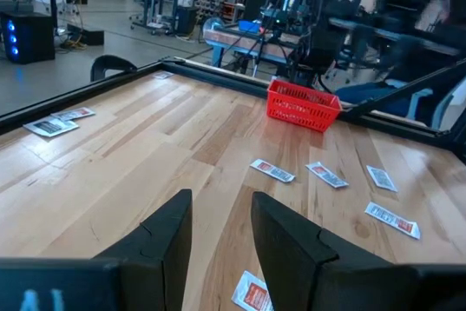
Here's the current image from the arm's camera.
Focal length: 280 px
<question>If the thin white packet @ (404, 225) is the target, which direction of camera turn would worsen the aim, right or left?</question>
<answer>left</answer>
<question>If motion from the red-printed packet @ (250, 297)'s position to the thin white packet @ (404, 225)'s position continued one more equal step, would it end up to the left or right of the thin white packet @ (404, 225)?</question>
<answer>right</answer>
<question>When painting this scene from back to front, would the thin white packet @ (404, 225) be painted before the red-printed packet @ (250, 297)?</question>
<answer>yes</answer>
